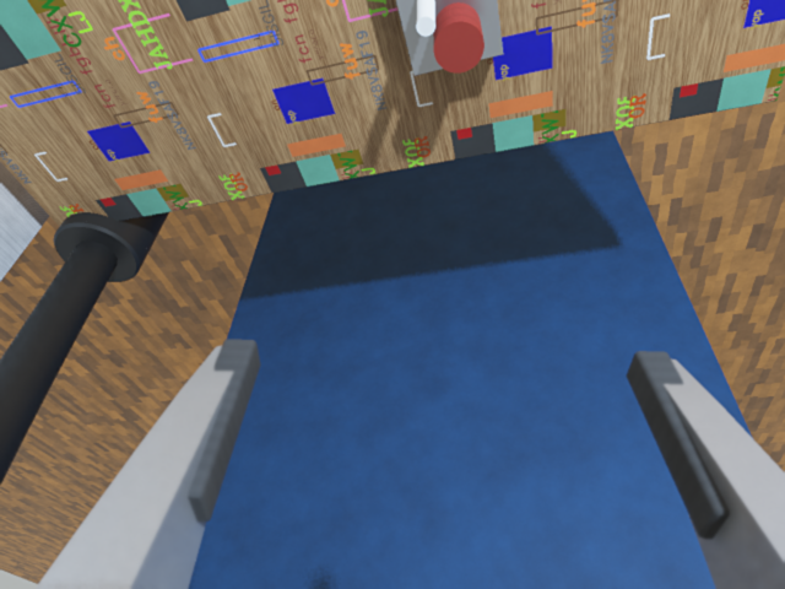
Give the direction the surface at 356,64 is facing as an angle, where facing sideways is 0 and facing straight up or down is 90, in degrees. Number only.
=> 90
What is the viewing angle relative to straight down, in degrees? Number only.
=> 47
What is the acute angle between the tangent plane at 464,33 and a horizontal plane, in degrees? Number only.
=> 0
